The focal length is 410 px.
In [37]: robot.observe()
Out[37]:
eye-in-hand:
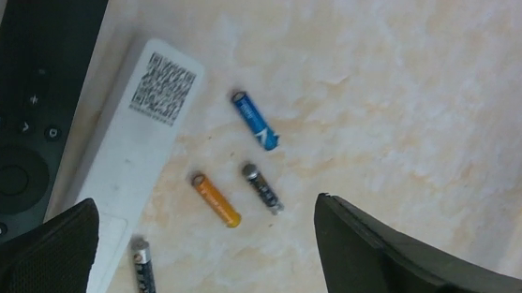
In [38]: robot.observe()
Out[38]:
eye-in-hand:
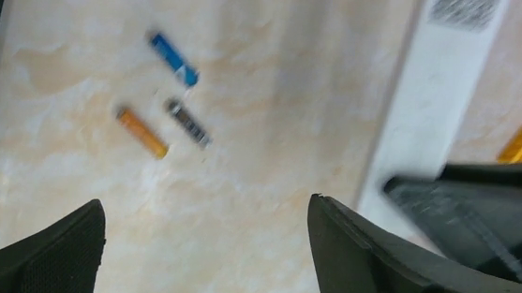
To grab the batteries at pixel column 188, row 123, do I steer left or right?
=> left
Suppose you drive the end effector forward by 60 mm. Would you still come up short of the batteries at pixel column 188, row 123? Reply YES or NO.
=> YES
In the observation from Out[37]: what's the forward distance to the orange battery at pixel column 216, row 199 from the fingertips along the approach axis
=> 55 mm
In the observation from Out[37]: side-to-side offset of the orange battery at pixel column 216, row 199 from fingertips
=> right 2 mm
